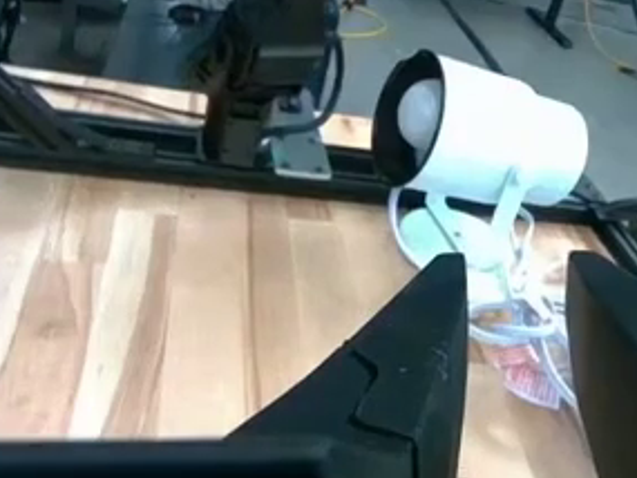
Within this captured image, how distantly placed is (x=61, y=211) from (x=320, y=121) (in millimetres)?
239

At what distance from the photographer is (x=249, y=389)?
476 millimetres

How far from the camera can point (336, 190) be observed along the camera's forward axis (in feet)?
2.219

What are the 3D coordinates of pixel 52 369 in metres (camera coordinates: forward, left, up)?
(0.465, 0.149, -0.074)

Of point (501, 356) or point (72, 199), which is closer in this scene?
point (501, 356)

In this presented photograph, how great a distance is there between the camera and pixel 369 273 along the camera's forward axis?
1.958 feet

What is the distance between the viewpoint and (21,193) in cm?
60.3

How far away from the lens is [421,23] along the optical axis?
4093 millimetres

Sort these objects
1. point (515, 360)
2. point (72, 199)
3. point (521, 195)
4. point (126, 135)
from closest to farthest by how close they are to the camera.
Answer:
point (515, 360) → point (521, 195) → point (72, 199) → point (126, 135)

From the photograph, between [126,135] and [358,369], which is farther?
[126,135]

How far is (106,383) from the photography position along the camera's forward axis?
463mm

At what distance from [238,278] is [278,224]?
8.4 centimetres

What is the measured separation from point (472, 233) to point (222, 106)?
0.241 metres

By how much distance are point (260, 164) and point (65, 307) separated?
0.724 ft

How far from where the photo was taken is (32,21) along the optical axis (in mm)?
2579

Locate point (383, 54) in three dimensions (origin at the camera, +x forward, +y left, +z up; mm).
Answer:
(3507, -316, 898)

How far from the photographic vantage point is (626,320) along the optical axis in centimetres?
7.9

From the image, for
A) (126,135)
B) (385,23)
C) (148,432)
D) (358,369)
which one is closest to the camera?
(358,369)

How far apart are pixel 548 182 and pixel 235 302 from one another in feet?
0.833

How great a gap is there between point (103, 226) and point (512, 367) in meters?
0.320

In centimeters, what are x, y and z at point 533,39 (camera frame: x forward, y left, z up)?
(443.5, -136.4, 127.9)

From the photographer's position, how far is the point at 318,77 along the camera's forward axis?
63.6 centimetres

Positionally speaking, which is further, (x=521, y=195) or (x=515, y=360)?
(x=521, y=195)
